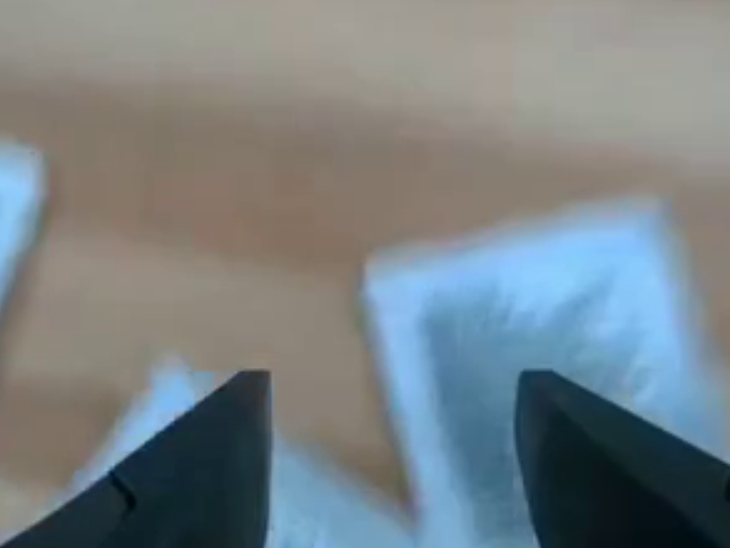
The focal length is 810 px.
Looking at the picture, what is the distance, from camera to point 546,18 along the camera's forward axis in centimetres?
14.9

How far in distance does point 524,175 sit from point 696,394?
47mm

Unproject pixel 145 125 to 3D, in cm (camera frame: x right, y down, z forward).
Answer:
(-4.0, -2.7, 14.4)

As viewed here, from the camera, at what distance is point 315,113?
145 mm

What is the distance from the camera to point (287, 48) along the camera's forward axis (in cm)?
14.8

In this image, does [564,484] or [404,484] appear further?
[404,484]

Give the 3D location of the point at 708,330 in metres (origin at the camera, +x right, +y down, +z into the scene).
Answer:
(0.058, 0.009, 0.139)

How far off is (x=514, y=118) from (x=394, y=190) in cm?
2.5

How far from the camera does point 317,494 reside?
0.432ft

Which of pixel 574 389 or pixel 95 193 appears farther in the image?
pixel 95 193

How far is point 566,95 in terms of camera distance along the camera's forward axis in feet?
0.48

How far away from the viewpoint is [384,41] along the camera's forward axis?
0.486ft

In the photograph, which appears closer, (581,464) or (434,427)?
(581,464)

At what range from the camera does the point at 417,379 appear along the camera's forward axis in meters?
0.14

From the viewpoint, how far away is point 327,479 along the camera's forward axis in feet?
0.43

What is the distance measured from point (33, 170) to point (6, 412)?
0.04m

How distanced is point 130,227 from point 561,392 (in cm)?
8.1

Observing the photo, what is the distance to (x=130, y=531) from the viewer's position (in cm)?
6.3

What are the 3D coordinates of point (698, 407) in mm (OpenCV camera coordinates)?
(55, 22, 136)

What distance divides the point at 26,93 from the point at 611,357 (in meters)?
0.11

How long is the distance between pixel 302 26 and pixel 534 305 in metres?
0.07
